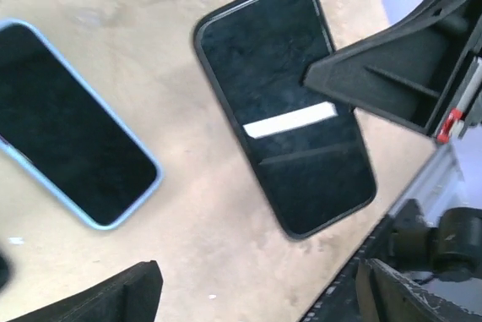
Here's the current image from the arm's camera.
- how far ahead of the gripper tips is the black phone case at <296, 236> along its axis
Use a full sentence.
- Moving straight along its axis, the tool tip reaches the level of the black phone case at <296, 236> after 6.7 cm.
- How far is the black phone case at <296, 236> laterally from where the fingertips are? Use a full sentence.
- Laterally, the black phone case at <296, 236> lies away from the gripper tips by 2.0 cm to the right.
